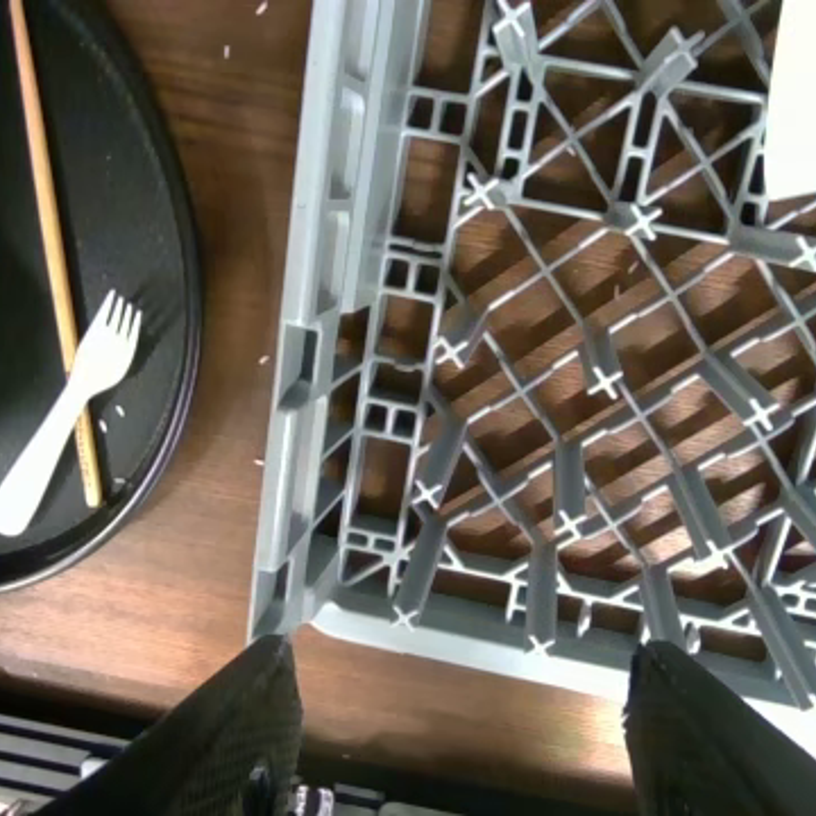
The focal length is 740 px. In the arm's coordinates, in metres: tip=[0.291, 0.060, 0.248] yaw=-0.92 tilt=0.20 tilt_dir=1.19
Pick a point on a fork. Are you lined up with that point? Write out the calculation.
Fork: at (109, 343)
Going straight down, the gripper lands at: (523, 341)
Offset right in the picture: about -0.201 m
Offset up in the picture: about -0.004 m
Picture right, in the arm's axes = (cos(yaw), sin(yaw)) = (cos(-0.92), sin(-0.92)) = (0.606, -0.796)
Picture up, in the arm's axes = (-sin(yaw), cos(yaw)) = (0.796, 0.606)
Move = offset right * picture right + offset up * picture up = -0.201 * (0.606, -0.796) + (-0.004) * (0.796, 0.606) = (-0.125, 0.158) m
New position = tip + move = (0.291, 0.060) + (-0.125, 0.158) = (0.166, 0.218) m
Length of the move = sqrt((-0.125)^2 + 0.158^2) = 0.201 m
Lined up (within 0.02 m)? 0.201 >= 0.02, so no
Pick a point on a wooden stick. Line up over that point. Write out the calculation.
Wooden stick: at (48, 216)
Going straight down, the gripper lands at: (523, 341)
Offset right in the picture: about -0.227 m
Offset up in the picture: about 0.057 m
Picture right, in the arm's axes = (cos(yaw), sin(yaw)) = (cos(-0.92), sin(-0.92)) = (0.606, -0.796)
Picture up, in the arm's axes = (-sin(yaw), cos(yaw)) = (0.796, 0.606)
Move = offset right * picture right + offset up * picture up = -0.227 * (0.606, -0.796) + 0.057 * (0.796, 0.606) = (-0.092, 0.215) m
New position = tip + move = (0.291, 0.060) + (-0.092, 0.215) = (0.199, 0.275) m
Length of the move = sqrt((-0.092)^2 + 0.215^2) = 0.234 m
Lined up already (within 0.02 m)? 0.234 >= 0.02, so no
